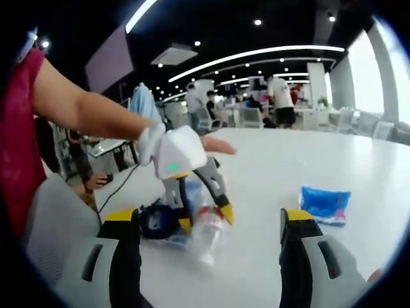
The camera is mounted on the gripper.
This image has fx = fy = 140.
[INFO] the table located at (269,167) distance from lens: 0.5 m
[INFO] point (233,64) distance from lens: 4.7 m
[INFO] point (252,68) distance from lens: 4.7 m
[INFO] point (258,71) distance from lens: 4.7 m
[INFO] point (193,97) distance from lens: 3.5 m
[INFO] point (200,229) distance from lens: 0.2 m
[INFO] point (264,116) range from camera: 2.5 m
